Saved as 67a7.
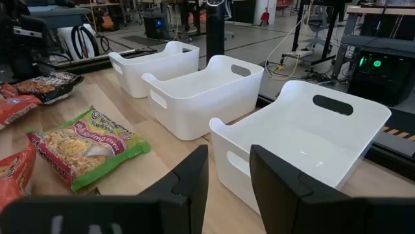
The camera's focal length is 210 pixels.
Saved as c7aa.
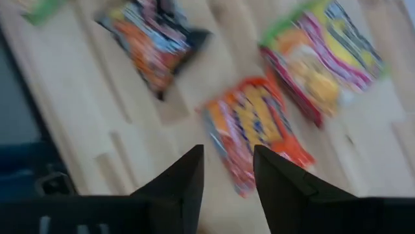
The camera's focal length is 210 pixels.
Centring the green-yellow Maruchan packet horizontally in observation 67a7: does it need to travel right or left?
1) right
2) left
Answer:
1)
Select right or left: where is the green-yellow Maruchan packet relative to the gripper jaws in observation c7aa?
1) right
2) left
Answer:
1)
